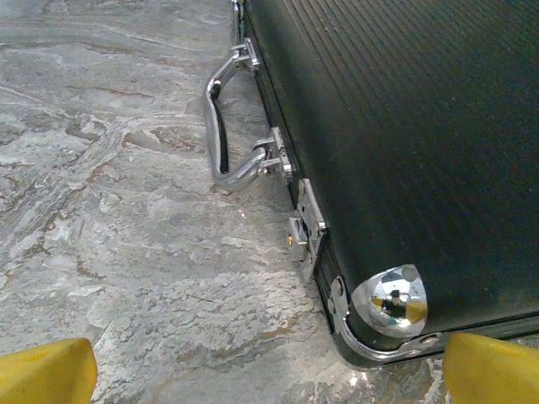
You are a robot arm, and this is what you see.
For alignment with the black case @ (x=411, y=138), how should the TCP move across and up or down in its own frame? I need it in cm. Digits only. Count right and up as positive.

5.4, 4.3

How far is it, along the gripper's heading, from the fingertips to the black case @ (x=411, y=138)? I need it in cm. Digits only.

6.4

